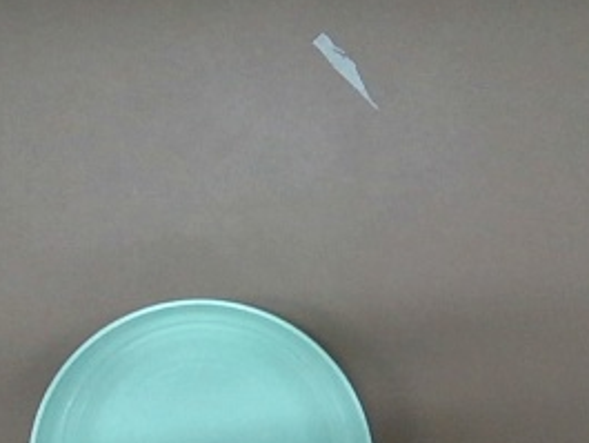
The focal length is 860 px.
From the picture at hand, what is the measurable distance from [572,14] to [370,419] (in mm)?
265

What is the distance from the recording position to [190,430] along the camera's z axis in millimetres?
505

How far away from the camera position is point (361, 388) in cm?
51.0

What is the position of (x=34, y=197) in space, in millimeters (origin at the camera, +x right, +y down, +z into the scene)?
(-154, -14, 506)

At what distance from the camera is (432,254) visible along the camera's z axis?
0.51 meters

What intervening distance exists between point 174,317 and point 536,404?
221 mm

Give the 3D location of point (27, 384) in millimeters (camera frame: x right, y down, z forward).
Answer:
(-160, 97, 506)

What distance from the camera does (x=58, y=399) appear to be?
0.49 metres

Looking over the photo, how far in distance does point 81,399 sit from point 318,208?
0.588ft

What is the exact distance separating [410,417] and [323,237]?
119 mm

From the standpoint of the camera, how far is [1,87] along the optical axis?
0.51m

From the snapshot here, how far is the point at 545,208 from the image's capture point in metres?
0.51

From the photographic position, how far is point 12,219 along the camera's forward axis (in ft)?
1.66

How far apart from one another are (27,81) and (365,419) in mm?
277

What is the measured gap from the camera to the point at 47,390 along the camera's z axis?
483 millimetres

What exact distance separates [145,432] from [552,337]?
0.813 feet

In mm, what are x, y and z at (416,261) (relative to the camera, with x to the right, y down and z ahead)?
(72, 24, 511)

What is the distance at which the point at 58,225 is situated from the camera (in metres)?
0.51
